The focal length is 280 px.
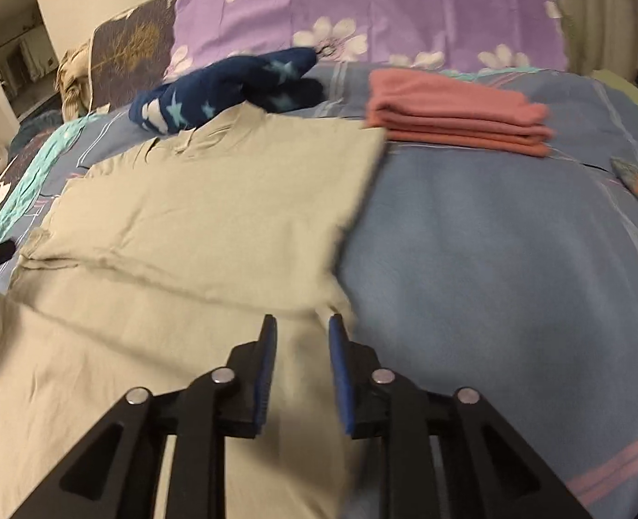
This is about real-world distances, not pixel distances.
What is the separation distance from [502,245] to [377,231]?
8.4 cm

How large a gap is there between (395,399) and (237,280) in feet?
0.39

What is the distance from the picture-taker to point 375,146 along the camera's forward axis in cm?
21.2

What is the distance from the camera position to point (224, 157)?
10.23 inches

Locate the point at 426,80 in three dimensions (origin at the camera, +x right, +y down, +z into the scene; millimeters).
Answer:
(123, -196, 253)

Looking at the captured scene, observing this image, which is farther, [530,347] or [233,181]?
[233,181]

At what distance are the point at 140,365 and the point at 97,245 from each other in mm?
159

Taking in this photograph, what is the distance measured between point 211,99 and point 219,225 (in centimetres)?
20.1

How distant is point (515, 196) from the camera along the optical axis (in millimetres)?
175

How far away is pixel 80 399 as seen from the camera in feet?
0.37

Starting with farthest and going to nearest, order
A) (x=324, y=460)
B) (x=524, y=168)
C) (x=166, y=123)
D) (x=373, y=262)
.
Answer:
(x=166, y=123), (x=524, y=168), (x=373, y=262), (x=324, y=460)

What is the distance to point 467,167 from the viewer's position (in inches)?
8.00

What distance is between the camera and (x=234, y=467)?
93 mm

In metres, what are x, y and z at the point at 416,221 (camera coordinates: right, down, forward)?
(0.064, -0.024, 0.177)

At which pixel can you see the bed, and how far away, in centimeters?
(508, 257), 14.6 centimeters

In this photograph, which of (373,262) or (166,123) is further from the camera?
(166,123)

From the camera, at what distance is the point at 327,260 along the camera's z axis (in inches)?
6.20

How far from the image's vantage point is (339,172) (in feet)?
0.67
